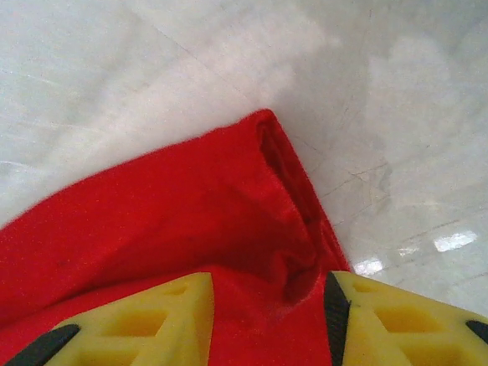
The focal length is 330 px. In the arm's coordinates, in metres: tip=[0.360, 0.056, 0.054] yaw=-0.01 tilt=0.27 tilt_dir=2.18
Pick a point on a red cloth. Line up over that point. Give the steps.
Red cloth: pixel (222, 203)
Going straight down, the gripper lands at: (285, 226)
Error right in the picture ≈ -0.028 m
Error up in the picture ≈ 0.008 m
Picture right, in the arm's axes = (cos(yaw), sin(yaw)) = (cos(-0.01), sin(-0.01)) = (1.000, -0.010)
Picture up, in the arm's axes = (-sin(yaw), cos(yaw)) = (0.010, 1.000)
Move = error right × picture right + error up × picture up = -0.028 × (1.000, -0.010) + 0.008 × (0.010, 1.000) = (-0.028, 0.008) m
Target = tip + move = (0.360, 0.056) + (-0.028, 0.008) = (0.332, 0.064) m
Distance to move = √((-0.028)² + 0.008²) = 0.029 m
Lined up already (within 0.02 m)? 0.029 ≥ 0.02, so no
